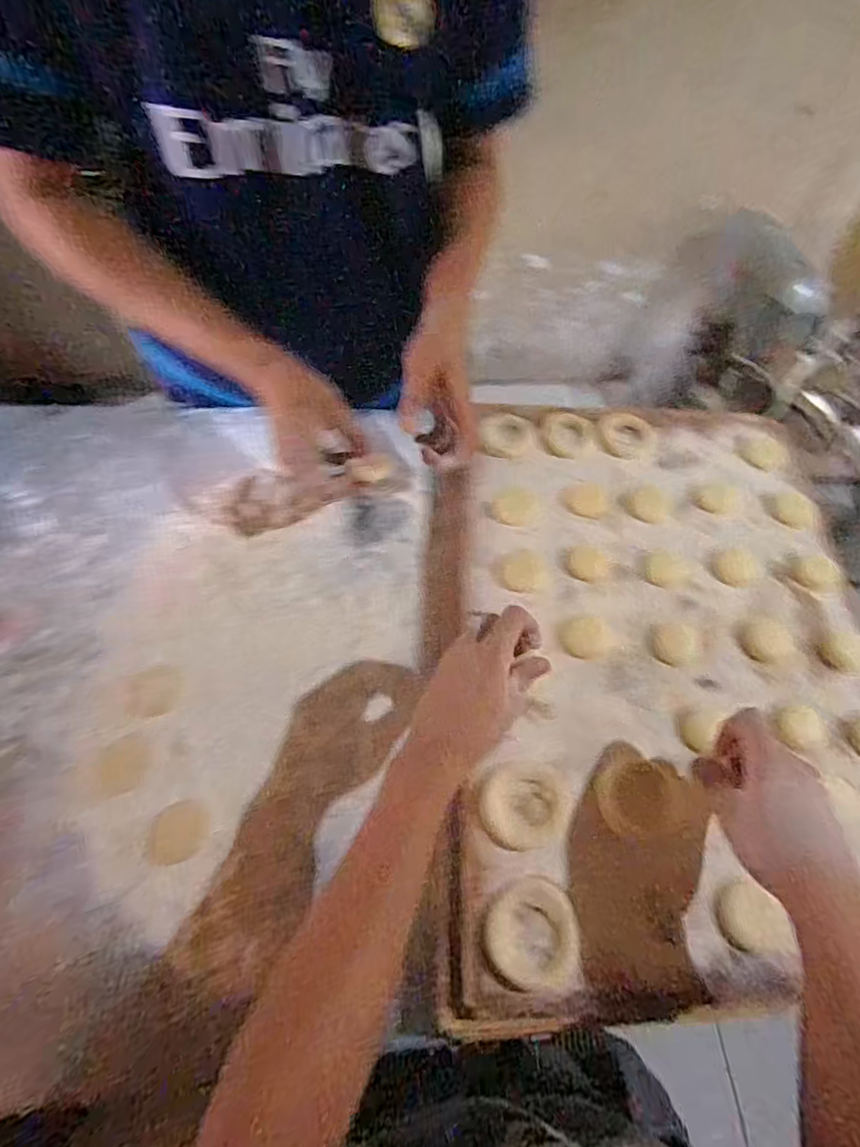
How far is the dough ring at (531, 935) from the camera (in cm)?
41.2
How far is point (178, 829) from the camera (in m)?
0.466
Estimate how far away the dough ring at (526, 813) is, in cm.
46.1
